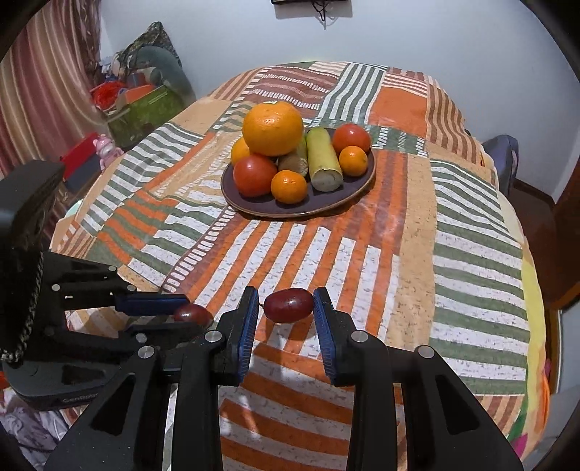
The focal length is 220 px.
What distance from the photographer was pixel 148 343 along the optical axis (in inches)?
4.25

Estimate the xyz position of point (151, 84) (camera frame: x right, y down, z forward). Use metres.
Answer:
(-0.895, -1.052, 1.044)

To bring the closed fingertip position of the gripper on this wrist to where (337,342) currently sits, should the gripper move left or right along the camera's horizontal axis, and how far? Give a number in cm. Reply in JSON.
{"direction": "right", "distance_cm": 1.9}

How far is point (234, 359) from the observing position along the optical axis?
70 millimetres

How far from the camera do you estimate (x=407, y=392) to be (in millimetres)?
57

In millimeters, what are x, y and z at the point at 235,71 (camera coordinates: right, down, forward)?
(-310, -1078, 1114)

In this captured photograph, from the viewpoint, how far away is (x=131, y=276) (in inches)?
7.79

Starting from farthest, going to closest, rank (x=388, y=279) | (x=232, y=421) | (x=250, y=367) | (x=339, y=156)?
(x=339, y=156) → (x=388, y=279) → (x=250, y=367) → (x=232, y=421)

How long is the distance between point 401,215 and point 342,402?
0.171 m

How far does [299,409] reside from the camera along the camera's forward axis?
106mm

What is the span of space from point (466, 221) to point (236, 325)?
0.242 m

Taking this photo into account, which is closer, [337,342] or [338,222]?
[337,342]

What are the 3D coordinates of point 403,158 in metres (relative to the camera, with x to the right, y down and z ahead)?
(0.164, -0.113, 0.262)

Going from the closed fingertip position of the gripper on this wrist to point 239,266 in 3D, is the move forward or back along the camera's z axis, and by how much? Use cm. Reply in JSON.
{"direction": "forward", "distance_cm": 6.3}

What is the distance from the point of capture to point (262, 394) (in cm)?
11.4

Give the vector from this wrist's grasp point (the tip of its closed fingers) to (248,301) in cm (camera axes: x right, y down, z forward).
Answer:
(-1.8, -0.8, -2.7)

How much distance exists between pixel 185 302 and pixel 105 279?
6.9 cm

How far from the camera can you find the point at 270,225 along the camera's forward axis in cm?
21.6

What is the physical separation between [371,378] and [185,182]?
0.339 m

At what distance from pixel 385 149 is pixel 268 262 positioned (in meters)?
0.238

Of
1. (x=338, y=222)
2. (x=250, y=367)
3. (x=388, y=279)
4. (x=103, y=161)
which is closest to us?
(x=250, y=367)

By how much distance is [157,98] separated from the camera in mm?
1112

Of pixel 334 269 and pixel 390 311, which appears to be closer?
pixel 390 311

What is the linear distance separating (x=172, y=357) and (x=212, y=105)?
53.2cm

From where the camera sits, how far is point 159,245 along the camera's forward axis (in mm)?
222

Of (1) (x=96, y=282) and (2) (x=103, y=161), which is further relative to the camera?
(2) (x=103, y=161)

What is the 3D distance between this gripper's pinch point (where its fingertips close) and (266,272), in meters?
0.056
